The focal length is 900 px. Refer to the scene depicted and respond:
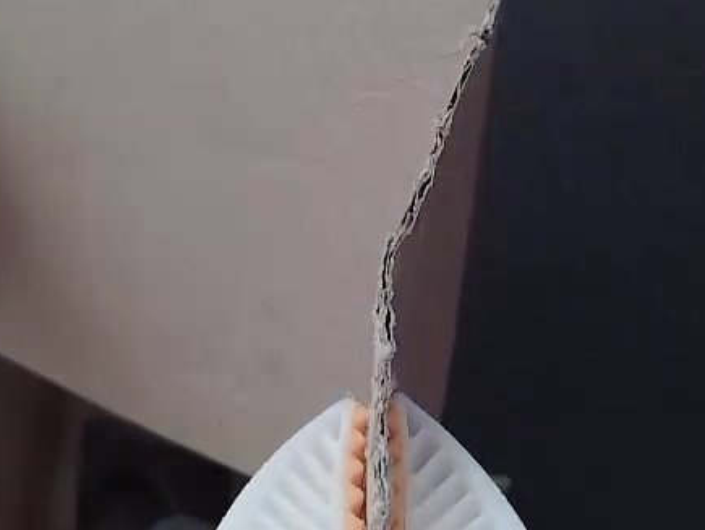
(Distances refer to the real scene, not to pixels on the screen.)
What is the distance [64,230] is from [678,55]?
199 millimetres

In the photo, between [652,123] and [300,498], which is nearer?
[300,498]

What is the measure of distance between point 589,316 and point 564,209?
0.115 ft

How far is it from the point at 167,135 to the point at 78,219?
0.036m

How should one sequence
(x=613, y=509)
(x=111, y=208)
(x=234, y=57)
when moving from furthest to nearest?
(x=613, y=509)
(x=111, y=208)
(x=234, y=57)

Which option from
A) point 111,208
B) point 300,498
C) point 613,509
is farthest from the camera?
point 613,509

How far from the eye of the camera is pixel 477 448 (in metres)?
0.282

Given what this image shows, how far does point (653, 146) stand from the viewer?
27.2cm

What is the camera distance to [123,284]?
0.199 metres

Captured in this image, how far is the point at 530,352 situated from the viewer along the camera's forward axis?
0.916 ft

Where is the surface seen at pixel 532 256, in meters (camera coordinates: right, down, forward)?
(0.057, -0.003, 0.282)

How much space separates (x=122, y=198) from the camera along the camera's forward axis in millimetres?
189

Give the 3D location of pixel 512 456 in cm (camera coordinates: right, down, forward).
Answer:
(5.1, 6.1, 27.7)

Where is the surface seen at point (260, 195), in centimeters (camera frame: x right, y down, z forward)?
(-1.8, -1.4, 17.4)

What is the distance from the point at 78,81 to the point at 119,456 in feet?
0.487

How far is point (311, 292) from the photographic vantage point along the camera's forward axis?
17.9 cm

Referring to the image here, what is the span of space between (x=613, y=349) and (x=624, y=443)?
30 mm

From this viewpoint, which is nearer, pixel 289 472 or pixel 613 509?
pixel 289 472

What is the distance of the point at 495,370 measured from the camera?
28.2 centimetres

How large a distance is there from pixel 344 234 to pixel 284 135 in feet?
0.072

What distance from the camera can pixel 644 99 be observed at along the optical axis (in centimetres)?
27.4

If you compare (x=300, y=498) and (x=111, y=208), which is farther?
(x=111, y=208)

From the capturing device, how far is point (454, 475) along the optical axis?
128 mm
